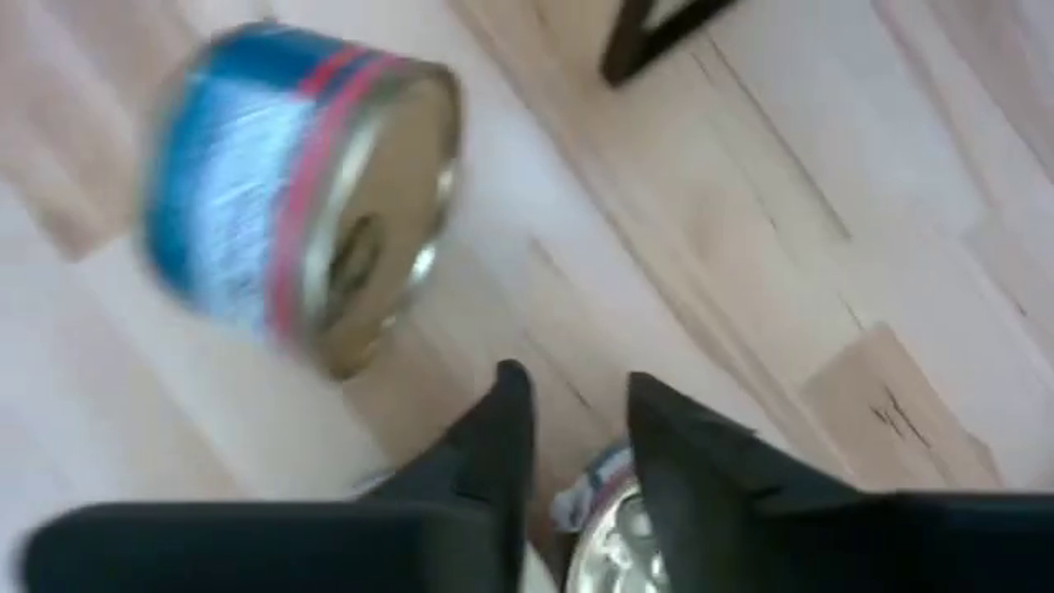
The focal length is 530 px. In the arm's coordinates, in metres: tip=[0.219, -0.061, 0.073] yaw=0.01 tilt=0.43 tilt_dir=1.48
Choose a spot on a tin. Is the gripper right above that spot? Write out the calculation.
Tin: pixel (302, 173)
Spot straight below the gripper: (554, 369)
Offset right in the picture: about -0.057 m
Offset up in the picture: about 0.043 m
Picture right, in the arm's axes = (cos(yaw), sin(yaw)) = (cos(0.01), sin(0.01)) = (1.000, 0.010)
Picture up, in the arm's axes = (-sin(yaw), cos(yaw)) = (-0.010, 1.000)
Move = offset right * picture right + offset up * picture up = -0.057 * (1.000, 0.010) + 0.043 * (-0.010, 1.000) = (-0.057, 0.042) m
Target = tip + move = (0.219, -0.061) + (-0.057, 0.042) = (0.162, -0.019) m
Length of the move = sqrt((-0.057)^2 + 0.042^2) = 0.071 m
Lined up (within 0.02 m)? 0.071 >= 0.02, so no
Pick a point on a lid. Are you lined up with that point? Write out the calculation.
Lid: pixel (616, 562)
Spot straight below the gripper: (554, 369)
Offset right in the picture: about 0.019 m
Offset up in the picture: about -0.064 m
Picture right, in the arm's axes = (cos(yaw), sin(yaw)) = (cos(0.01), sin(0.01)) = (1.000, 0.010)
Picture up, in the arm's axes = (-sin(yaw), cos(yaw)) = (-0.010, 1.000)
Move = offset right * picture right + offset up * picture up = 0.019 * (1.000, 0.010) + (-0.064) * (-0.010, 1.000) = (0.020, -0.064) m
Target = tip + move = (0.219, -0.061) + (0.020, -0.064) = (0.239, -0.125) m
Length of the move = sqrt(0.020^2 + (-0.064)^2) = 0.067 m
Lined up (within 0.02 m)? 0.067 >= 0.02, so no
